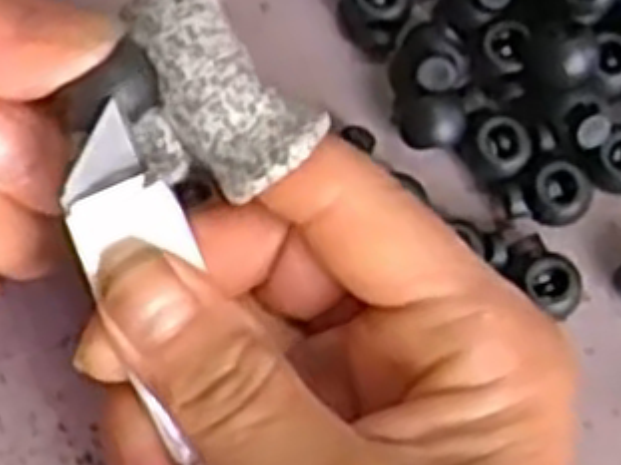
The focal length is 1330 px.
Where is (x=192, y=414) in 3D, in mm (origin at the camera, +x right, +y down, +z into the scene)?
(-19, 30, 218)

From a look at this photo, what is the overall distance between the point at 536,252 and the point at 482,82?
42 mm

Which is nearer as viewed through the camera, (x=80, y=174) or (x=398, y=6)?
(x=80, y=174)

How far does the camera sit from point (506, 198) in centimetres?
30.0

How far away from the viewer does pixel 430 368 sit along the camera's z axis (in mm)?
228

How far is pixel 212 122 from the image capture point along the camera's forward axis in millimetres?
226

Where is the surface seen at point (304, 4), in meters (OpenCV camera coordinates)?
(-0.001, -0.054, 0.315)

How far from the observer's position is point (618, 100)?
12.07 inches

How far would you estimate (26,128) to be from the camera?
0.752ft

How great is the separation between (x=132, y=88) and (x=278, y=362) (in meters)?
0.053

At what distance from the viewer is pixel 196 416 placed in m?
0.218

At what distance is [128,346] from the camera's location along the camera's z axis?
0.725ft

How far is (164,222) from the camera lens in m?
0.226

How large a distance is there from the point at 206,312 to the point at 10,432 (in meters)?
0.091

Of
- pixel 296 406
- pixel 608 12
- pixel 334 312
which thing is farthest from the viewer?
pixel 608 12

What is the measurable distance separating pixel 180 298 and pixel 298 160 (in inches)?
1.20

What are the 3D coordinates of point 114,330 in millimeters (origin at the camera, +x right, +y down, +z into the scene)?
(-32, 16, 220)

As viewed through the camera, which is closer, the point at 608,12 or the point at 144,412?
the point at 144,412

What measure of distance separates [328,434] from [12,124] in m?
0.075

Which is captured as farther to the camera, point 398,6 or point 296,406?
point 398,6

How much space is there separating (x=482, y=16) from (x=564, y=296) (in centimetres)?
6.6

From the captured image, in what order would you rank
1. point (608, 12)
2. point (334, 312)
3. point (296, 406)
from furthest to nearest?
1. point (608, 12)
2. point (334, 312)
3. point (296, 406)

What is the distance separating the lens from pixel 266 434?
21.4cm
